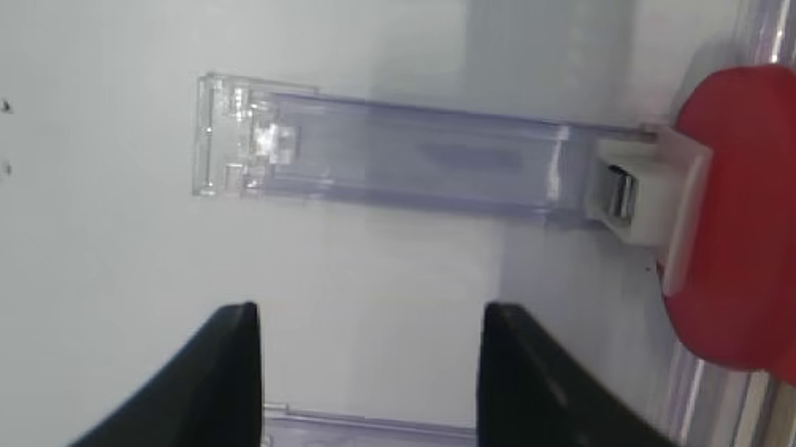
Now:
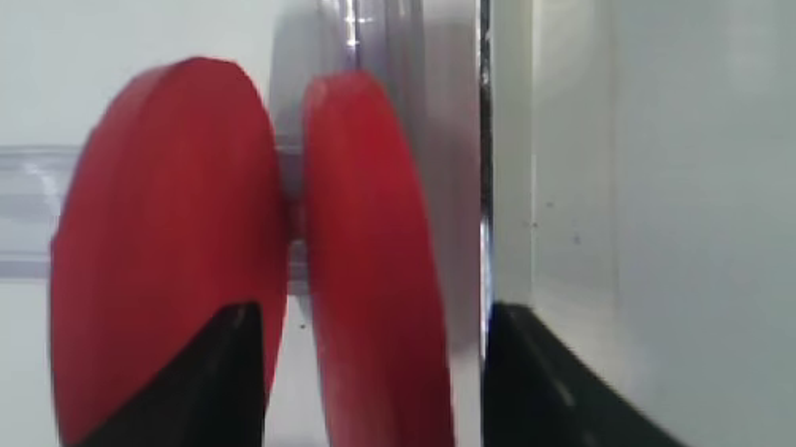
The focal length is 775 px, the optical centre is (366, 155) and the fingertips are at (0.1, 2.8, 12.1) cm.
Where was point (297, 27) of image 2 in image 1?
[714, 51]
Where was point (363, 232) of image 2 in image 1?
out of view
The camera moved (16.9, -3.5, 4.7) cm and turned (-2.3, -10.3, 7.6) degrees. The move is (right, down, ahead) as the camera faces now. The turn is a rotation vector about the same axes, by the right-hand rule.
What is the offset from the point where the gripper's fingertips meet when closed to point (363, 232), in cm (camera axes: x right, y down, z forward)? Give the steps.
Same point in image 1: out of view, so can't triangulate
Depth ≈ 10.5 cm
Right of the camera = (x - centre x) × depth / focal length = (363 - 366) × 10.5 / 775 = 0.0 cm
Down from the camera = (y - centre y) × depth / focal length = (232 - 155) × 10.5 / 775 = 1.0 cm
From the fingertips = (right, down, depth) - fingertips = (0.0, 1.0, 10.5) - (0.1, 2.8, 12.1) = (-0.1, -1.8, -1.6) cm
Would closing now pinch that exact spot? no
